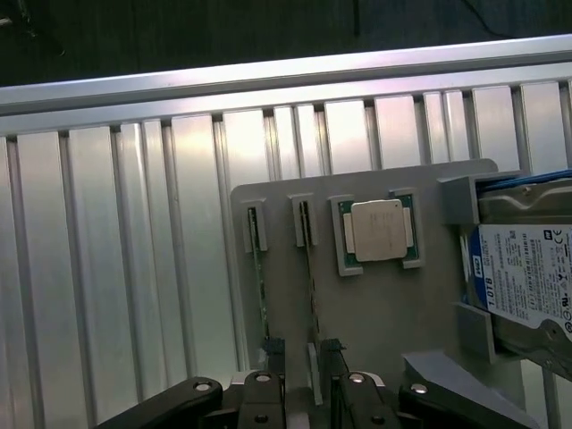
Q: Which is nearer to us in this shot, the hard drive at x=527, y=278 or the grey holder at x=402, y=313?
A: The hard drive is in front.
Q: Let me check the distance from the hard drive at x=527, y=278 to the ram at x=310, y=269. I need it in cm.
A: I get 13 centimeters.
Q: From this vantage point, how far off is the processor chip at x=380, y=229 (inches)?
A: Around 10 inches.
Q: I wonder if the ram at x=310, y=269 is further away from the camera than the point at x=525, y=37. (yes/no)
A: no
